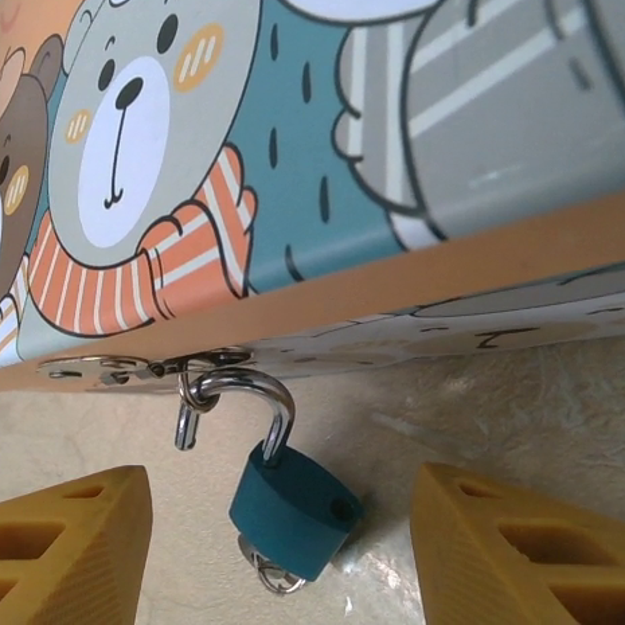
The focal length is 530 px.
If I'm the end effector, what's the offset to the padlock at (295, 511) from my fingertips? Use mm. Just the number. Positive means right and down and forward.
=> (3, 8, 2)
